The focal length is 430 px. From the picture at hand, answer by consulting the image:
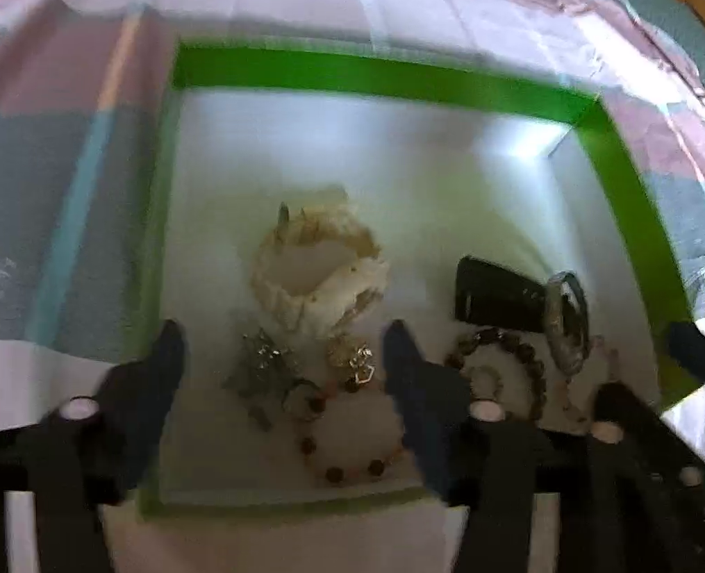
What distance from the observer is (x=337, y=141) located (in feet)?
0.817

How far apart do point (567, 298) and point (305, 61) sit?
19.4 centimetres

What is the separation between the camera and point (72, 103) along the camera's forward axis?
217 millimetres

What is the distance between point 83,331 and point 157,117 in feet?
0.460

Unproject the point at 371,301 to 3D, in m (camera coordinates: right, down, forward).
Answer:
(0.009, 0.007, 0.202)

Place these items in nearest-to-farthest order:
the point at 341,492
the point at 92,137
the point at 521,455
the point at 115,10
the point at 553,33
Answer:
1. the point at 521,455
2. the point at 341,492
3. the point at 92,137
4. the point at 115,10
5. the point at 553,33

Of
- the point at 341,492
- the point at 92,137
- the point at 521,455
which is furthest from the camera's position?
the point at 92,137

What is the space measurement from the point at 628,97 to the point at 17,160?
0.599m

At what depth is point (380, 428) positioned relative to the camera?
19.9 centimetres

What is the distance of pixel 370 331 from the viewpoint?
0.216 metres

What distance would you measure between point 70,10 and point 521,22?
1.544ft

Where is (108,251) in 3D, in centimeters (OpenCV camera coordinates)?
(-12.5, -1.5, 19.4)

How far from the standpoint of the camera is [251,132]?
0.232 meters

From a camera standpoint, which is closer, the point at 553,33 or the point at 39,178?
the point at 39,178

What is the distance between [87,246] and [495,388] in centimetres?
22.9

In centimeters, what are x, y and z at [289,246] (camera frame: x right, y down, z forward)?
(-2.8, -1.8, 19.3)

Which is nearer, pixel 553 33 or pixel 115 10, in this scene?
pixel 115 10

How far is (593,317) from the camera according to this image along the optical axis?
257mm

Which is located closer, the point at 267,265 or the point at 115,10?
the point at 267,265

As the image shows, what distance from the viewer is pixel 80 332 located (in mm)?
175

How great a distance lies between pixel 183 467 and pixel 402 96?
222mm

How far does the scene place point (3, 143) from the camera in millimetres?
193

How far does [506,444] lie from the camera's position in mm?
75
